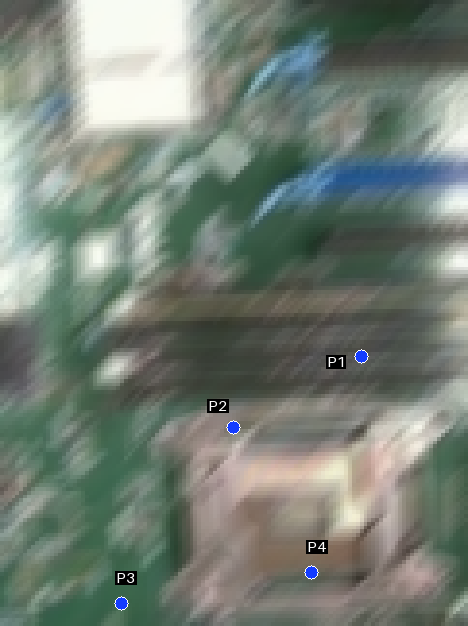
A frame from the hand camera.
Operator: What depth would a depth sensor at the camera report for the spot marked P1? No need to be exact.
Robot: 0.25 metres
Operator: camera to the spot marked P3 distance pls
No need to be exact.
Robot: 0.26 metres
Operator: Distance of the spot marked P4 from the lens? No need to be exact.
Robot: 0.26 metres
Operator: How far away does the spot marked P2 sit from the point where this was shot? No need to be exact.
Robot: 0.25 metres
